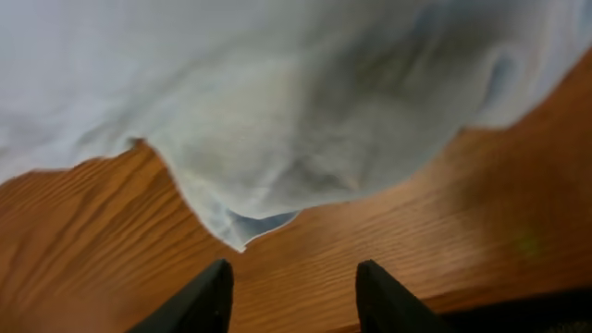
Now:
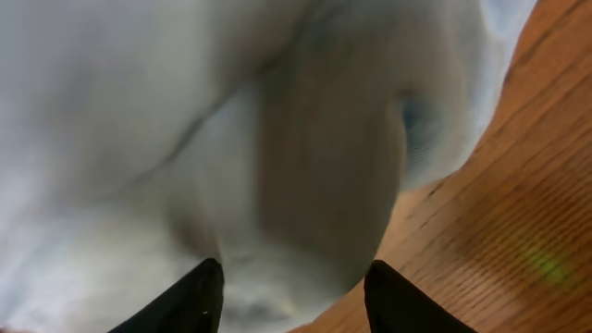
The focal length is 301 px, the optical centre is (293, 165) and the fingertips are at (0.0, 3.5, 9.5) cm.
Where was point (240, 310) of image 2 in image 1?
[316, 175]
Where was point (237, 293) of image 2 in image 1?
[319, 162]
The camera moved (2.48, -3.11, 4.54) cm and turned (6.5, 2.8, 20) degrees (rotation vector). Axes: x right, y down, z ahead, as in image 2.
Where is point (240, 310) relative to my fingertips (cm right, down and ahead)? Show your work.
Same point in image 1: (316, 175)
Lens distortion: small
Without the rotation = (316, 175) rotated by (-6.5, -2.8, -20) degrees = (310, 203)
Parallax in y = 203 − 310 = -107 px
Pixels from centre = 203 − 165 = 38 px
Depth = (focal length × move down − pixels from centre × move ahead) / parallax = (301 × (-3.11) − 38 × 4.54) / (-107) = (-936.11 − 172.52) / (-107) = -1108.63 / (-107) = 10.4 cm
Right of the camera = (x − centre x) × depth / focal length = (240 − 293) × 10.4 / 301 = -1.8 cm
Down from the camera = (y − centre y) × depth / focal length = (310 − 165) × 10.4 / 301 = 5.0 cm
Offset = (right, down, depth) − fingertips = (-1.8, 5.0, 10.4) − (0.0, 3.5, 9.5) = (-1.8, 1.5, 0.9) cm
Between the fingers? no
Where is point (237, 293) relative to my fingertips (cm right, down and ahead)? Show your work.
Same point in image 1: (319, 162)
Lens distortion: small
Without the rotation = (319, 162) rotated by (-6.5, -2.8, -20) degrees = (308, 189)
Parallax in y = 189 − 293 = -104 px
Pixels from centre = 189 − 165 = 24 px
Depth = (focal length × move down − pixels from centre × move ahead) / parallax = (301 × (-3.11) − 24 × 4.54) / (-104) = (-936.11 − 108.96) / (-104) = -1045.07 / (-104) = 10.0 cm
Right of the camera = (x − centre x) × depth / focal length = (237 − 293) × 10.0 / 301 = -1.9 cm
Down from the camera = (y − centre y) × depth / focal length = (293 − 165) × 10.0 / 301 = 4.3 cm
Offset = (right, down, depth) − fingertips = (-1.9, 4.3, 10.0) − (0.0, 3.5, 9.5) = (-1.9, 0.8, 0.5) cm
Between the fingers? yes
